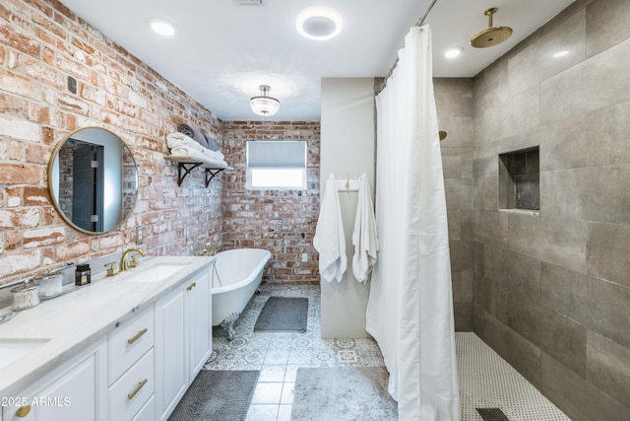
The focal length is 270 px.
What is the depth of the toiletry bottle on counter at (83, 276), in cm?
161.3
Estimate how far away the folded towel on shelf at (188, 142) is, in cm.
256.2
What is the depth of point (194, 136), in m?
2.77
